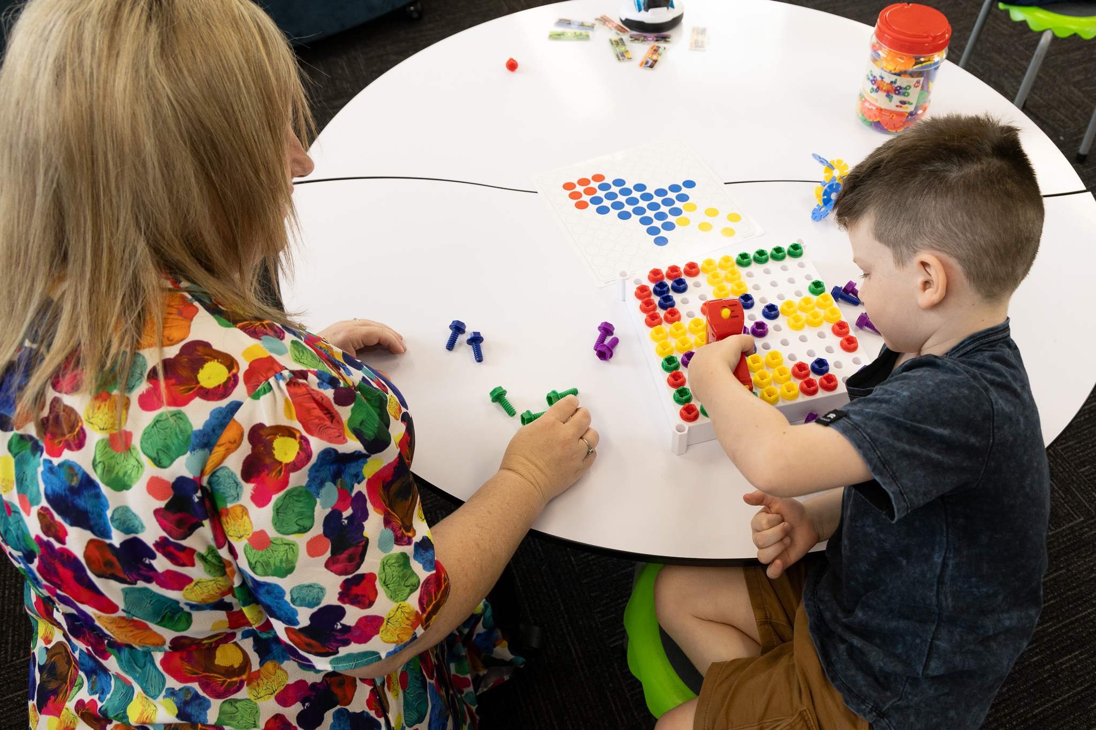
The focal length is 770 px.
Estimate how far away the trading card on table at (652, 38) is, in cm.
160.3
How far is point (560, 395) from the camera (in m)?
1.017
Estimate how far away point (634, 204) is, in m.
1.274
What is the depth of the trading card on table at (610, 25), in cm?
163.5
